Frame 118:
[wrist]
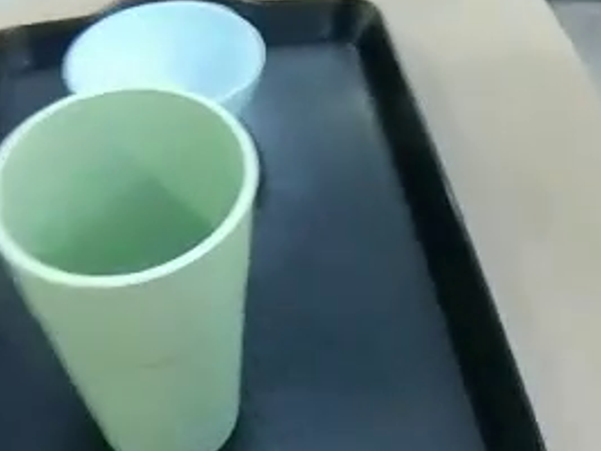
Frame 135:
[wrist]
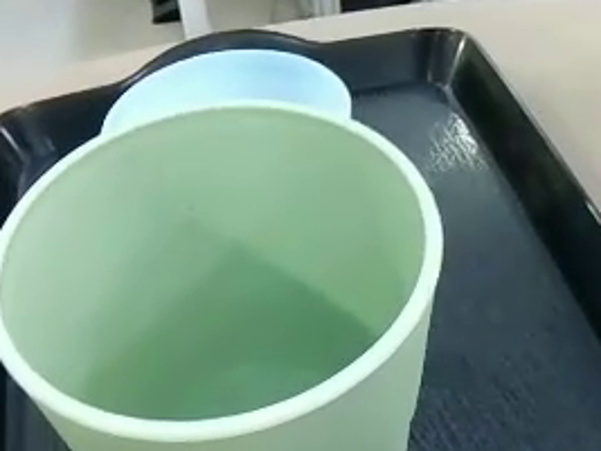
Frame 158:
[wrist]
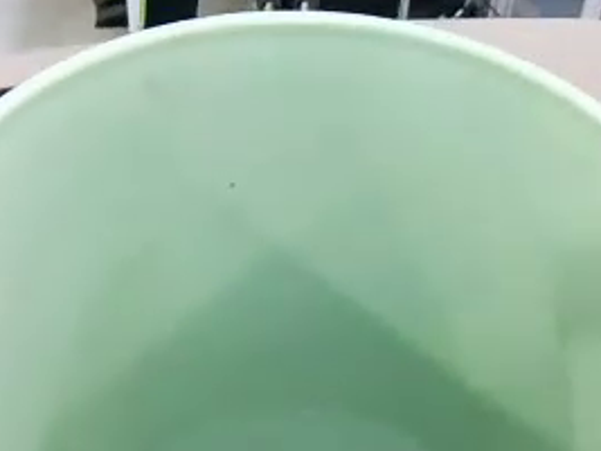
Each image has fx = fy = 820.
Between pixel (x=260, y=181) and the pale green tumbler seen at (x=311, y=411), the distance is 0.048 m.
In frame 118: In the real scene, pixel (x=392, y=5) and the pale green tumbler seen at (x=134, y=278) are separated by 0.450 m, point to point.
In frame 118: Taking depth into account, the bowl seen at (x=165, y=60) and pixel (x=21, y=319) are 0.192 m apart.
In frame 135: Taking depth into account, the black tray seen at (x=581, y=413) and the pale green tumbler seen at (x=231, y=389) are 0.156 m apart.
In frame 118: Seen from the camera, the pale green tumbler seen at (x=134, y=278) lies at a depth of 0.230 m.
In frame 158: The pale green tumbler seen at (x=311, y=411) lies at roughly 0.151 m from the camera.
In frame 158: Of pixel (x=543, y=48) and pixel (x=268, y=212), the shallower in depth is pixel (x=268, y=212).
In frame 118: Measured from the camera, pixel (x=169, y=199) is 0.317 m away.
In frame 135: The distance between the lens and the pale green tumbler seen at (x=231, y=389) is 0.218 m.
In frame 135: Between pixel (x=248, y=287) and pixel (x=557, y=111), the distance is 0.309 m.
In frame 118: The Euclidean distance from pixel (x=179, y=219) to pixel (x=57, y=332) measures 0.080 m.
